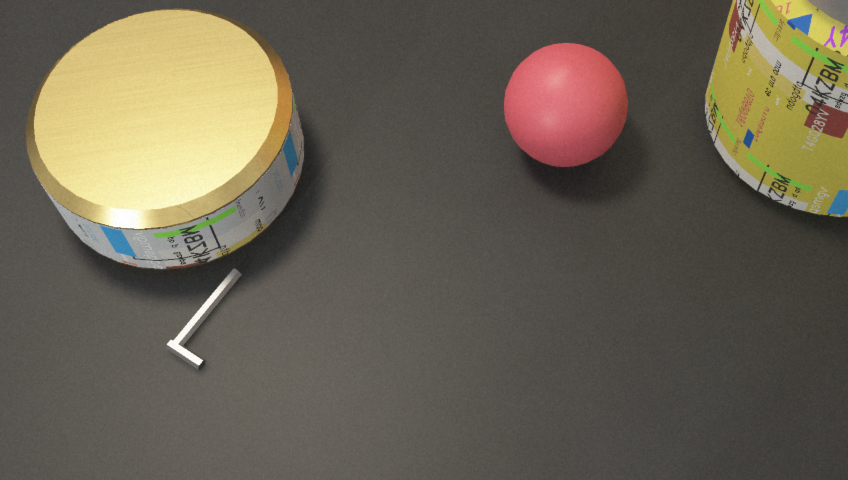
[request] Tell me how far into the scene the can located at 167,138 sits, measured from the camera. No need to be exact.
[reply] The can located at 167,138 has a depth from the camera of 13 inches.
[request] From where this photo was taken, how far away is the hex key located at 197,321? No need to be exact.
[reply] Seen from the camera, the hex key located at 197,321 lies at a depth of 14 inches.
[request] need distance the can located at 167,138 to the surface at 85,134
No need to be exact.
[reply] The can located at 167,138 and the surface at 85,134 are 1 inch apart.
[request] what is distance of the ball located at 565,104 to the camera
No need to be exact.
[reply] The estimated depth of the ball located at 565,104 from the camera is 13 inches.
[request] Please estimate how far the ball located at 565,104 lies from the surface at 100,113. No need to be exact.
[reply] The ball located at 565,104 and the surface at 100,113 sit about 6 inches from each other.
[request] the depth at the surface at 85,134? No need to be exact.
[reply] The depth of the surface at 85,134 is 13 inches.
